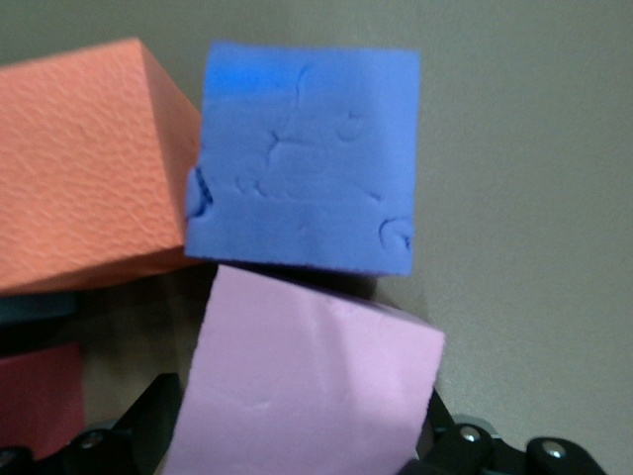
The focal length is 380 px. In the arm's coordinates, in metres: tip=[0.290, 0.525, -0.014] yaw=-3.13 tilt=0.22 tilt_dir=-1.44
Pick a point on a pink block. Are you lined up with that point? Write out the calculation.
Pink block: at (311, 381)
Where the gripper would land: (293, 378)
Error right in the picture ≈ 0.010 m
Error up in the picture ≈ 0.018 m
Picture right, in the arm's axes = (cos(yaw), sin(yaw)) = (cos(-3.13), sin(-3.13)) = (-1.000, -0.012)
Picture up, in the arm's axes = (-sin(yaw), cos(yaw)) = (0.012, -1.000)
Move = error right * picture right + error up * picture up = 0.010 * (-1.000, -0.012) + 0.018 * (0.012, -1.000) = (-0.010, -0.018) m
Target = tip + move = (0.290, 0.525) + (-0.010, -0.018) = (0.280, 0.507) m
Distance to move = sqrt((-0.010)^2 + (-0.018)^2) = 0.021 m
Lined up (within 0.02 m)? 0.021 >= 0.02, so no
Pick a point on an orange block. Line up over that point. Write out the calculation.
Orange block: at (100, 131)
Where the gripper would land: (293, 378)
Error right in the picture ≈ -0.042 m
Error up in the picture ≈ 0.080 m
Picture right, in the arm's axes = (cos(yaw), sin(yaw)) = (cos(-3.13), sin(-3.13)) = (-1.000, -0.012)
Picture up, in the arm's axes = (-sin(yaw), cos(yaw)) = (0.012, -1.000)
Move = error right * picture right + error up * picture up = -0.042 * (-1.000, -0.012) + 0.080 * (0.012, -1.000) = (0.043, -0.079) m
Target = tip + move = (0.290, 0.525) + (0.043, -0.079) = (0.333, 0.446) m
Distance to move = sqrt(0.043^2 + (-0.079)^2) = 0.090 m
Already lined up (within 0.02 m)? 0.090 >= 0.02, so no
